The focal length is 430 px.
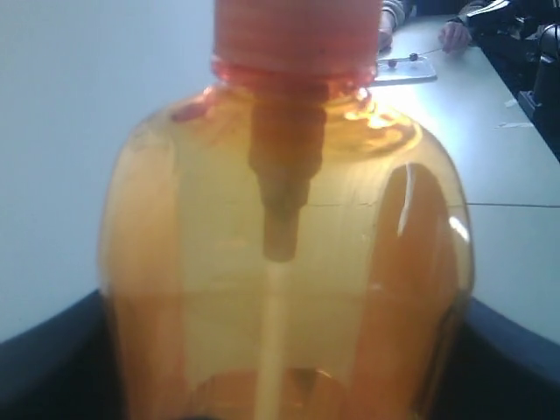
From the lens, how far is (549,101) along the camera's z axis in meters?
0.900

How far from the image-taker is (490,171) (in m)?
0.771

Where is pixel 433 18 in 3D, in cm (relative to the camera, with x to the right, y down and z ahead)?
(59.6, -66.0, 167.0)

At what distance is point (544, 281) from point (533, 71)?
76.3 cm

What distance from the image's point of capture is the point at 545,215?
65.4 centimetres

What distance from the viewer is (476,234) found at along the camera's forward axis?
0.641 metres

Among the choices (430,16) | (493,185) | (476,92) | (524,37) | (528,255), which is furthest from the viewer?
(430,16)

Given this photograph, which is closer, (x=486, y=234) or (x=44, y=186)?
(x=44, y=186)

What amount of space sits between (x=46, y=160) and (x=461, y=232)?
1.868ft

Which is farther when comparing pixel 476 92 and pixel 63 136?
pixel 476 92

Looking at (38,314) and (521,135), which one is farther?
(521,135)

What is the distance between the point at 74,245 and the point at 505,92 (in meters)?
0.987

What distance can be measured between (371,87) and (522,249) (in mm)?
692

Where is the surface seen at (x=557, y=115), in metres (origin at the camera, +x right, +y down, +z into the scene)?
(0.570, -0.154, 0.887)

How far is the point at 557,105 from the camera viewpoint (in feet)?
2.926

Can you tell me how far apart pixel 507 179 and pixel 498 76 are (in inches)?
19.65

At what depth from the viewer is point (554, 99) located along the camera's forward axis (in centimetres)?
89.5

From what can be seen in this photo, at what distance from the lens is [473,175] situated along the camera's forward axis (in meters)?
0.769

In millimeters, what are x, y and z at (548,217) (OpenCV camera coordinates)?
(404, 40, 651)

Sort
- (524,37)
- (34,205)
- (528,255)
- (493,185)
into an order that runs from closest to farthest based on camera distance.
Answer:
1. (34,205)
2. (528,255)
3. (493,185)
4. (524,37)

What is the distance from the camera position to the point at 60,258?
53.6 centimetres

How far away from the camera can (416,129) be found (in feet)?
3.067

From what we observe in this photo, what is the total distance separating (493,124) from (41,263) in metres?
0.865
